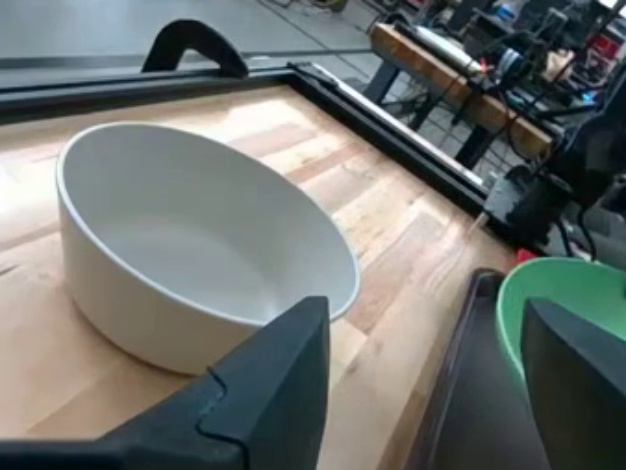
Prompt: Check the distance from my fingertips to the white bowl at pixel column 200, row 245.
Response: 31.1 centimeters

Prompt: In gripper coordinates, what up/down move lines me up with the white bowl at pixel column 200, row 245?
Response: 9.1 centimeters down

